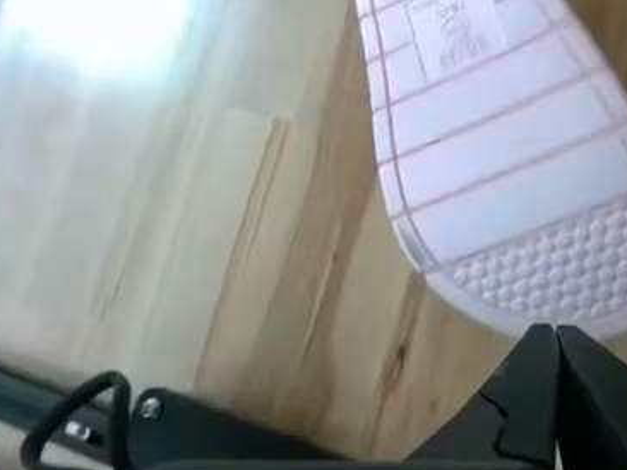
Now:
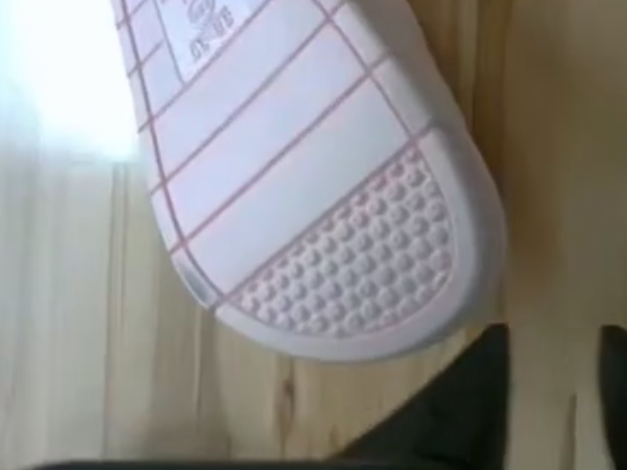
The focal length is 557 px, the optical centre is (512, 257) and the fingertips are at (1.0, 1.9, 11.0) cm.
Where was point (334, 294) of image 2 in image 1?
[542, 286]
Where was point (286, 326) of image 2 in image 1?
[490, 302]
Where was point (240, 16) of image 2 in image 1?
[496, 46]
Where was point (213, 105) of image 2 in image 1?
[455, 109]
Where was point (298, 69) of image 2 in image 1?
[548, 106]
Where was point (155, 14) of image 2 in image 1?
[404, 18]
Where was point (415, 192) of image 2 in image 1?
out of view
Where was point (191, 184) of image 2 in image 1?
[422, 166]
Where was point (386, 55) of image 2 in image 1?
out of view
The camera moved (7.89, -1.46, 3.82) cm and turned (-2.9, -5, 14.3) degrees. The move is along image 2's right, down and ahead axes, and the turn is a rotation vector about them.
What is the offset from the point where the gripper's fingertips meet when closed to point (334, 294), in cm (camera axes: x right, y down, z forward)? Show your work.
Same point in image 1: (542, 286)
Lens distortion: small
Without the rotation = (542, 286) rotated by (2.9, 5, -14.3) degrees = (593, 244)
Shift in x = 593 − 334 = 259 px
Pixels from centre = 593 − 512 = 81 px
Depth = (focal length × move right − pixels from centre × move ahead) / shift = (557 × 7.89 − 81 × 3.82) / 259 = (4394.73 − 309.42) / 259 = 4085.31 / 259 = 15.8 cm
Right of the camera = (x − centre x) × depth / focal length = (334 − 512) × 15.8 / 557 = -5.0 cm
Down from the camera = (y − centre y) × depth / focal length = (294 − 257) × 15.8 / 557 = 1.0 cm
Offset = (right, down, depth) − fingertips = (-5.0, 1.0, 15.8) − (1.0, 1.9, 11.0) = (-6.0, -0.9, 4.8) cm
Is that point where the fingertips would close? no
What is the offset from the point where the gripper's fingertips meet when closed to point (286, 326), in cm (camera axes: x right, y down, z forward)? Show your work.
Same point in image 1: (490, 302)
Lens distortion: small
Without the rotation = (490, 302) rotated by (2.9, 5, -14.3) degrees = (546, 272)
Shift in x = 546 − 286 = 260 px
Pixels from centre = 546 − 512 = 34 px
Depth = (focal length × move right − pixels from centre × move ahead) / shift = (557 × 7.89 − 34 × 3.82) / 260 = (4394.73 − 129.88) / 260 = 4264.85 / 260 = 16.4 cm
Right of the camera = (x − centre x) × depth / focal length = (286 − 512) × 16.4 / 557 = -6.7 cm
Down from the camera = (y − centre y) × depth / focal length = (326 − 257) × 16.4 / 557 = 2.0 cm
Offset = (right, down, depth) − fingertips = (-6.7, 2.0, 16.4) − (1.0, 1.9, 11.0) = (-7.7, 0.1, 5.4) cm
Is that point where the fingertips would close? no
